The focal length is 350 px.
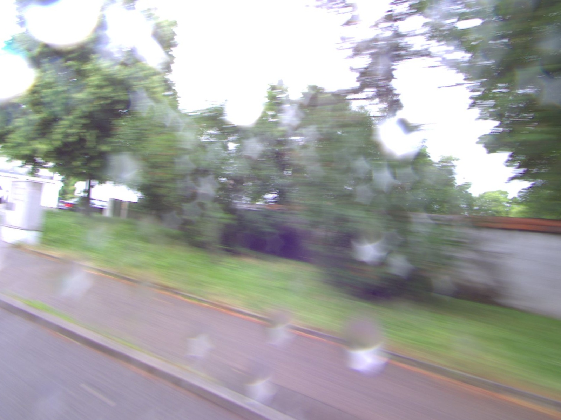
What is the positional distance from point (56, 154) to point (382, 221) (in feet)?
32.1

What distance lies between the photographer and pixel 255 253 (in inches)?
470

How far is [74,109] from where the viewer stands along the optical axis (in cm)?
1064

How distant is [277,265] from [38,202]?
5.80m

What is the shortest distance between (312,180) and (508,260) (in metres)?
4.54

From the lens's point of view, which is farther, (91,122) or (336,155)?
(91,122)

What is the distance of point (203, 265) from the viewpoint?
7248 millimetres

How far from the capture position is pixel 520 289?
6814 millimetres

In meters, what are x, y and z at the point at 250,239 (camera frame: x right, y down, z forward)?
(-1.09, 1.06, 12.82)

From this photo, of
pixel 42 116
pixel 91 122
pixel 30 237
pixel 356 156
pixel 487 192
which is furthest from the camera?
pixel 487 192

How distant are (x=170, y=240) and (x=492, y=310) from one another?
865cm

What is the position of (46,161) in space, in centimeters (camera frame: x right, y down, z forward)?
(-708, -142, 1055)

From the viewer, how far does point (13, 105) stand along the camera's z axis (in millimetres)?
11653

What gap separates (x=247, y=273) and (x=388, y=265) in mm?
2621

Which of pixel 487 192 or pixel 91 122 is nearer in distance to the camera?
pixel 91 122

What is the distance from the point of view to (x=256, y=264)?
8591 mm

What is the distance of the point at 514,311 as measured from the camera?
21.7 ft

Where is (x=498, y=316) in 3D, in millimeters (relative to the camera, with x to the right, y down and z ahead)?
(3734, 1770, 5873)

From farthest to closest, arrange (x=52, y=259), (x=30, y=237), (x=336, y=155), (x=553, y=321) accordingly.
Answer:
(x=30, y=237)
(x=52, y=259)
(x=553, y=321)
(x=336, y=155)

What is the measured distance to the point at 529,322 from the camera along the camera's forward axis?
565 centimetres

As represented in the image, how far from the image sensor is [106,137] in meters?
11.5

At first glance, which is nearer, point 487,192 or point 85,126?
point 85,126

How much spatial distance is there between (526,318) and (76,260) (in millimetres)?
8399
